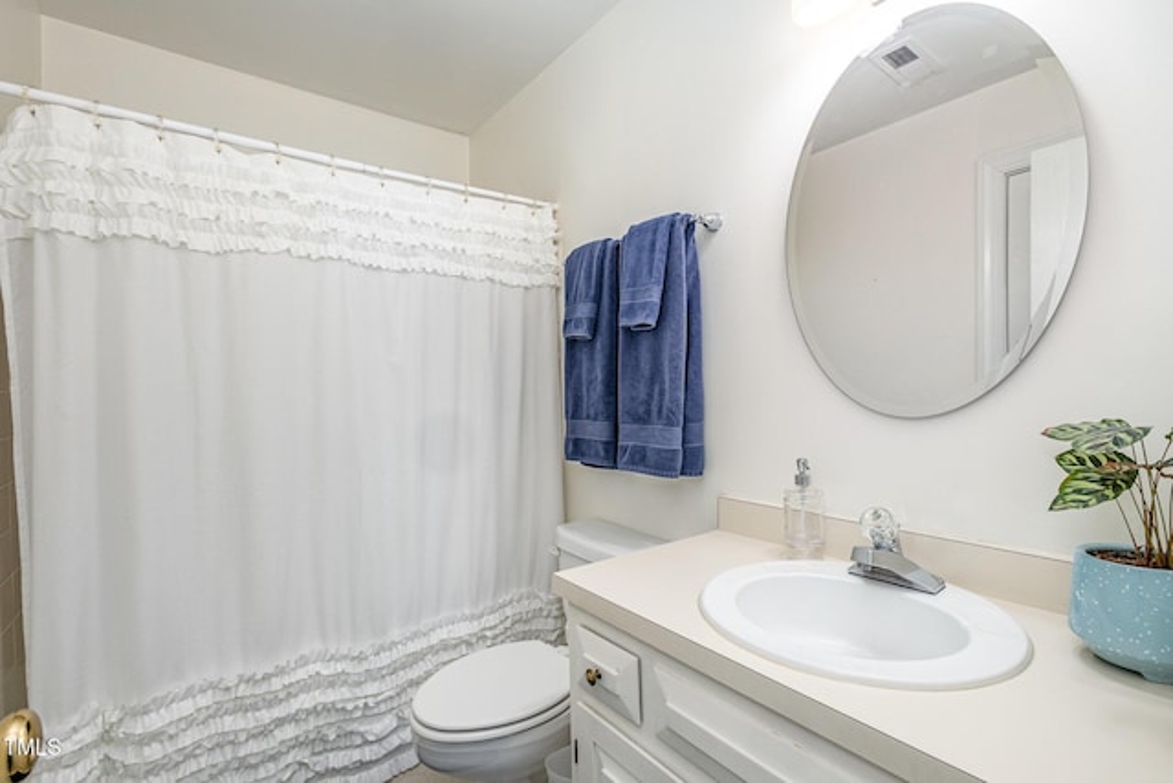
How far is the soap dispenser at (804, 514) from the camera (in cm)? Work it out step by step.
Edge pixels: (802, 457), (804, 559)
True size ≈ 22.6 cm
Apparent size = √((804 - 802)² + (559 - 457)²) = 102 px
Focal length ≈ 540 px
Depth = focal length · true size / apparent size = 540 · 22.6 / 102 = 119.6 cm
